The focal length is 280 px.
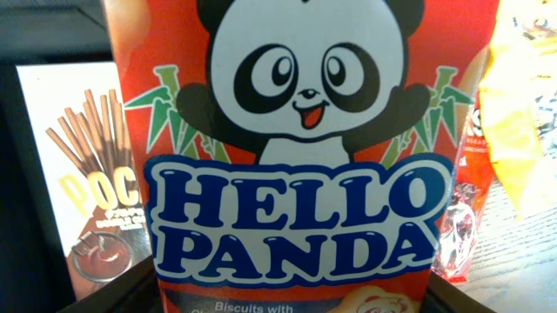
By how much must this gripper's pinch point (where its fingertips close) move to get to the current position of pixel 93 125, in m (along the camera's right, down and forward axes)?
(-0.096, -0.050, 0.050)

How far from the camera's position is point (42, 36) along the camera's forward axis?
5.27 inches

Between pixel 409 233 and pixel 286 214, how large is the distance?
0.090 feet

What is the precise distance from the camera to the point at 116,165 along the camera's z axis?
0.151 metres

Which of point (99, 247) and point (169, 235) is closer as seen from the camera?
point (169, 235)

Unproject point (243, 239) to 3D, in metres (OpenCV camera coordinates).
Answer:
(-0.008, 0.018, 0.060)

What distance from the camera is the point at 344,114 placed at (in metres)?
0.055

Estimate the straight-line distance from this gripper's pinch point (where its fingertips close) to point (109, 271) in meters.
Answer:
0.123

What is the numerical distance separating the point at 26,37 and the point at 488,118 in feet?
0.948

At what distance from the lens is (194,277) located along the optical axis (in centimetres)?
6.3

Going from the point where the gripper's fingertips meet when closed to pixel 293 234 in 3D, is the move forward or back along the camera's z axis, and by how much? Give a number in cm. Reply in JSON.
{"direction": "back", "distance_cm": 3.5}

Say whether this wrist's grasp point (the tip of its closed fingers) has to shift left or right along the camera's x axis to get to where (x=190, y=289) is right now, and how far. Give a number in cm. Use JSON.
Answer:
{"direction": "left", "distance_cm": 1.9}

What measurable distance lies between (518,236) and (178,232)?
32.7 centimetres

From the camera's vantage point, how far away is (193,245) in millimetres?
61

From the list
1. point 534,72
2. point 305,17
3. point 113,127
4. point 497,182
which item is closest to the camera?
point 305,17

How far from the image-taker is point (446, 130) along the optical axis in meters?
0.058

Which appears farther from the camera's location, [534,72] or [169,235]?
[534,72]

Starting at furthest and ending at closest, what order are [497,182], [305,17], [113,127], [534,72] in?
1. [497,182]
2. [534,72]
3. [113,127]
4. [305,17]

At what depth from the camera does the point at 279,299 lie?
0.063 m

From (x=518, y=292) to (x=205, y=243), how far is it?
1.172ft

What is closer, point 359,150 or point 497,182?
point 359,150

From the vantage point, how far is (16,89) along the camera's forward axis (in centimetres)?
13.7

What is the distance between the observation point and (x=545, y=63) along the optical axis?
0.650 feet

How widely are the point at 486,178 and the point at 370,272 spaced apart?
19.7 cm

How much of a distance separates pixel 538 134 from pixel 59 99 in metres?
0.302

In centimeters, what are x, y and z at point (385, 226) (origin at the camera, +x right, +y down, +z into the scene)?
(2.3, 1.5, 6.0)

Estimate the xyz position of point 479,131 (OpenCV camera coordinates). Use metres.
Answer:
(0.153, -0.019, 0.214)
